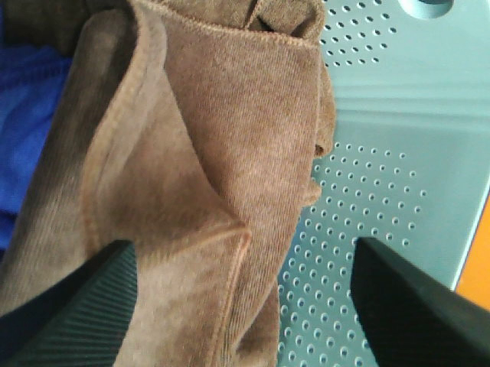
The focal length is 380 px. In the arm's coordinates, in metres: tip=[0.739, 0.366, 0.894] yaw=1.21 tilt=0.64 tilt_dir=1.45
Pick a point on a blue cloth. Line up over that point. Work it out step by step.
Blue cloth: pixel (27, 121)
Where the gripper would land: (188, 229)
Gap right in the image ~ -0.045 m
Gap up in the image ~ 0.040 m
Image right, in the arm's axes = (cos(yaw), sin(yaw)) = (cos(1.21), sin(1.21)) = (0.353, 0.936)
Image up, in the arm's axes = (-sin(yaw), cos(yaw)) = (-0.936, 0.353)
Move = gap right * image right + gap up * image up = -0.045 * (0.353, 0.936) + 0.040 * (-0.936, 0.353) = (-0.053, -0.028) m
Goal = tip + move = (0.739, 0.366) + (-0.053, -0.028) = (0.686, 0.338) m
Length of the move = sqrt((-0.053)**2 + (-0.028)**2) = 0.060 m
Lined up already (within 0.02 m)? 0.060 >= 0.02, so no
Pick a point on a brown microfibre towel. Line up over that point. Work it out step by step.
Brown microfibre towel: pixel (207, 153)
Where the gripper would land: (188, 229)
Gap right in the image ~ 0.044 m
Gap up in the image ~ 0.017 m
Image right, in the arm's axes = (cos(yaw), sin(yaw)) = (cos(1.21), sin(1.21)) = (0.353, 0.936)
Image up, in the arm's axes = (-sin(yaw), cos(yaw)) = (-0.936, 0.353)
Move = gap right * image right + gap up * image up = 0.044 * (0.353, 0.936) + 0.017 * (-0.936, 0.353) = (0.000, 0.047) m
Goal = tip + move = (0.739, 0.366) + (0.000, 0.047) = (0.739, 0.413) m
Length of the move = sqrt(0.000**2 + 0.047**2) = 0.047 m
Lined up already (within 0.02 m)? 0.047 >= 0.02, so no
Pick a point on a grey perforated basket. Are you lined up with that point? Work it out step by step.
Grey perforated basket: pixel (383, 191)
Where the gripper would land: (188, 229)
Gap right in the image ~ 0.148 m
Gap up in the image ~ -0.010 m (as if seen from straight overhead; perspective puts the point's pixel above the landing spot)
Image right, in the arm's axes = (cos(yaw), sin(yaw)) = (cos(1.21), sin(1.21)) = (0.353, 0.936)
Image up, in the arm's axes = (-sin(yaw), cos(yaw)) = (-0.936, 0.353)
Move = gap right * image right + gap up * image up = 0.148 * (0.353, 0.936) + (-0.010) * (-0.936, 0.353) = (0.062, 0.135) m
Goal = tip + move = (0.739, 0.366) + (0.062, 0.135) = (0.801, 0.501) m
Length of the move = sqrt(0.062**2 + 0.135**2) = 0.149 m
Lined up (within 0.02 m)? 0.149 >= 0.02, so no
